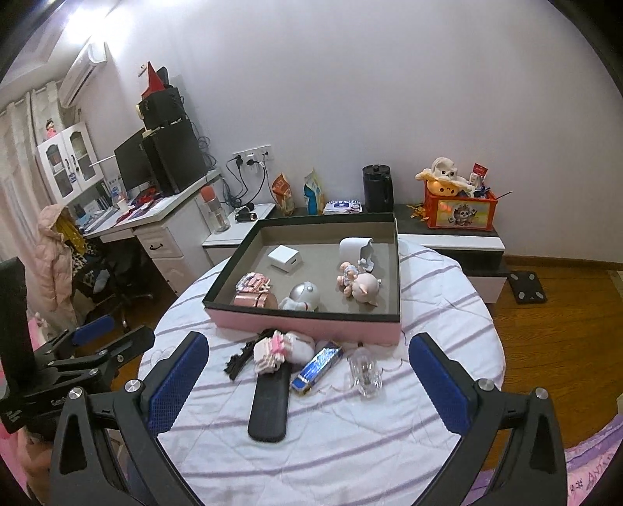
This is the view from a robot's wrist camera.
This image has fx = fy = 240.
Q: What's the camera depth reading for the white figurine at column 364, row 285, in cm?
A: approx. 31.4 centimetres
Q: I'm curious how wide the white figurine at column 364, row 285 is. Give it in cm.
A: approx. 3.9 centimetres
